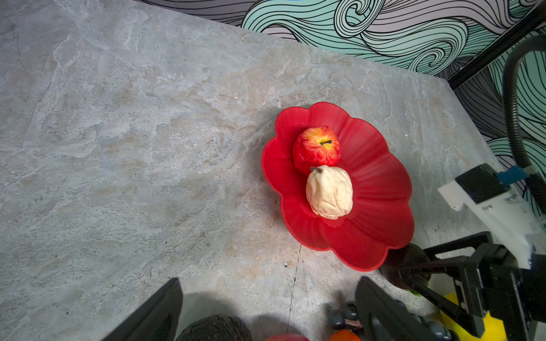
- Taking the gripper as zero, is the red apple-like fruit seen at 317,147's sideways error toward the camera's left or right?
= right
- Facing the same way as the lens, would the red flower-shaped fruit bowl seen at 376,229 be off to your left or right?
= right
